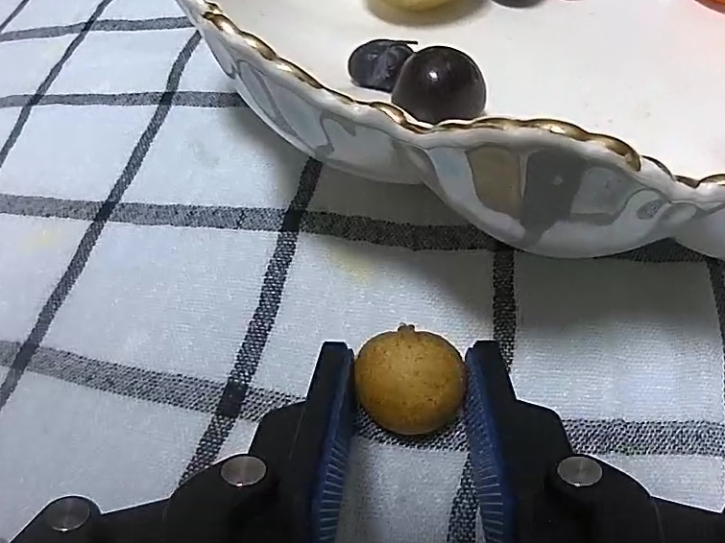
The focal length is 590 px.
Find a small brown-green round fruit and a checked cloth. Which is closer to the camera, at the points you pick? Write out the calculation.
Small brown-green round fruit: at (407, 371), depth ≈ 11.3 cm
Checked cloth: at (130, 272), depth ≈ 15.2 cm
Depths: 11.3 < 15.2
Answer: small brown-green round fruit
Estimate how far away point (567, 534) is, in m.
0.07
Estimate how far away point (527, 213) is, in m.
0.10
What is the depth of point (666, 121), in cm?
17.5
